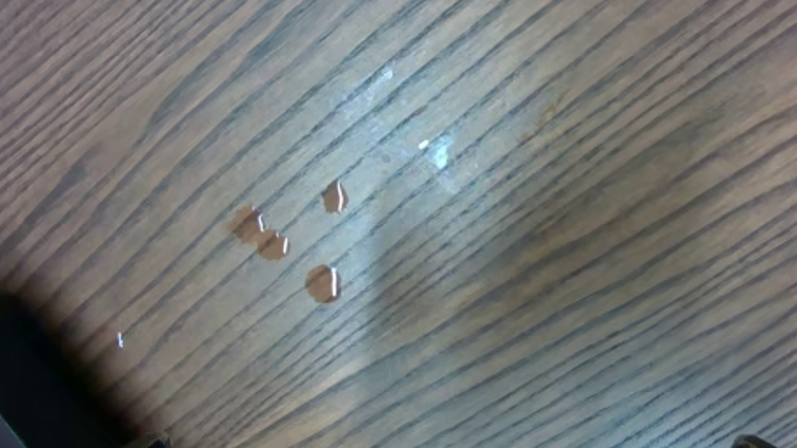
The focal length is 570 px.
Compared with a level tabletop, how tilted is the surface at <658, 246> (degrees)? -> 0°
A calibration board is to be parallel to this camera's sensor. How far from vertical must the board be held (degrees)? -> 79°
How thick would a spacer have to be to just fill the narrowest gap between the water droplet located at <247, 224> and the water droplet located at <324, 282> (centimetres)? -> 2.3 centimeters
